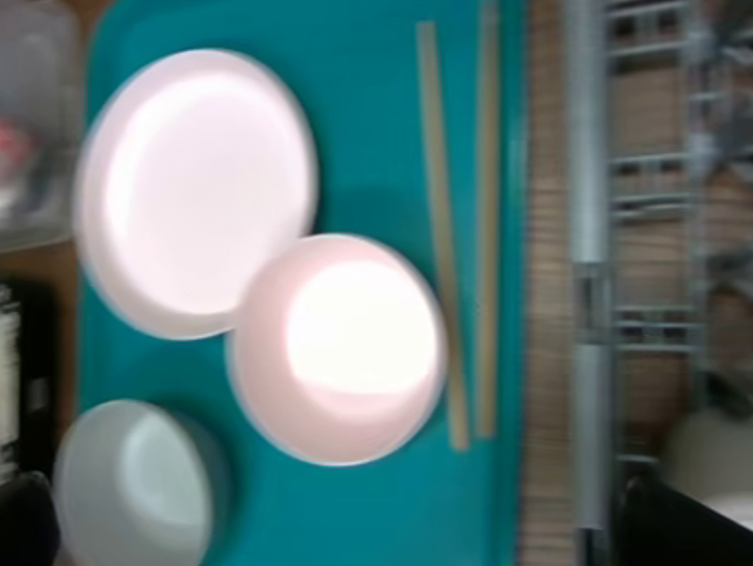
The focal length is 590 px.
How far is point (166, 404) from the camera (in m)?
0.408
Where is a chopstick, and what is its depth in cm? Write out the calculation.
Position in the image: (425, 30)
Endpoints: (425, 22), (459, 450)
Apparent size = sqrt((459 - 425)**2 + (450 - 22)**2) = 429 px
Real size ~ 24.0 cm
Distance = focal length * real size / apparent size = 590 * 24.0 / 429 = 33.0 cm
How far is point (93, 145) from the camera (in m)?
0.410
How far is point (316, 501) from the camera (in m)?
0.361
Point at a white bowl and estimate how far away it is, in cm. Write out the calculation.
Position in the image: (336, 338)
Endpoints: (297, 455), (381, 245)
Apparent size = sqrt((381 - 297)**2 + (455 - 245)**2) = 226 px
Real size ~ 12.0 cm
Distance = focal length * real size / apparent size = 590 * 12.0 / 226 = 31.3 cm
